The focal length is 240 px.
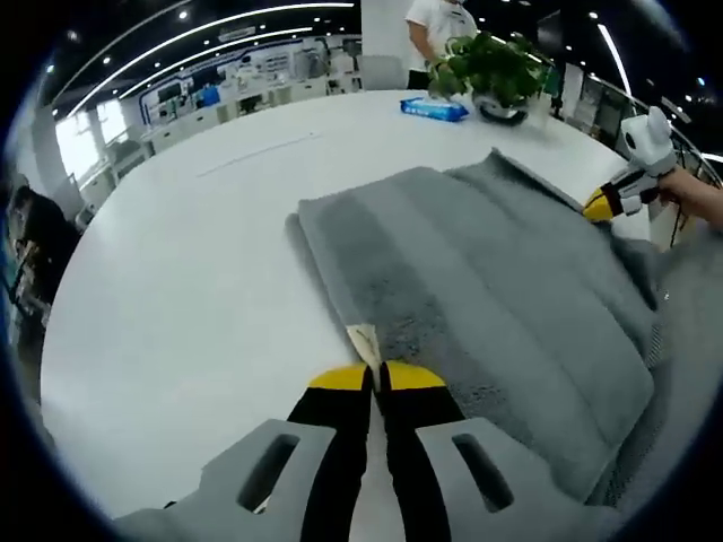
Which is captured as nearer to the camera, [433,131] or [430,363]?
[430,363]

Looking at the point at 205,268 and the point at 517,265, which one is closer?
the point at 517,265

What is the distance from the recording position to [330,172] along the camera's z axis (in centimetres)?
29.1

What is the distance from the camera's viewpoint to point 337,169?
29.5 centimetres

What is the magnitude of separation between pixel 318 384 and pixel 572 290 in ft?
0.609

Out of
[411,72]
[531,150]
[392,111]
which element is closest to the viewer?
[531,150]

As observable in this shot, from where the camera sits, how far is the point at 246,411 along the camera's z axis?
0.106m

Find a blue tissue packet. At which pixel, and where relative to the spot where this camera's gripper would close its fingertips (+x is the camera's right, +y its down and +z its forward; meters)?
(434, 108), offset (0.163, -0.437, 0.372)

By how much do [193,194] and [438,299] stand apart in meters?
0.371

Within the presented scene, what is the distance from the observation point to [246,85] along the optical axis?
2.077 metres

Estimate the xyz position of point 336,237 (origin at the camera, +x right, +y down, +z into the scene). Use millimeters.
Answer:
(-26, -19, 182)

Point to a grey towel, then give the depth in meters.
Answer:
[475, 305], 0.135 meters

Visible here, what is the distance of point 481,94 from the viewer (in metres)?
0.473

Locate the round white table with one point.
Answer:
[192, 282]

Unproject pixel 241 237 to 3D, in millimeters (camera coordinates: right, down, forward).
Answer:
(-126, -25, 209)

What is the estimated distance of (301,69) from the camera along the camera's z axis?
7.668ft

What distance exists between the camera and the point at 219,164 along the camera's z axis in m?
0.361

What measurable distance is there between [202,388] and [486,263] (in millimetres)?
215

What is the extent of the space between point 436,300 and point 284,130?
1.716 ft

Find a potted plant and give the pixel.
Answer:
(491,68)

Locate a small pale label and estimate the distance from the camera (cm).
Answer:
[364,339], 12.6 cm

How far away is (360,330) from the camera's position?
5.15 inches
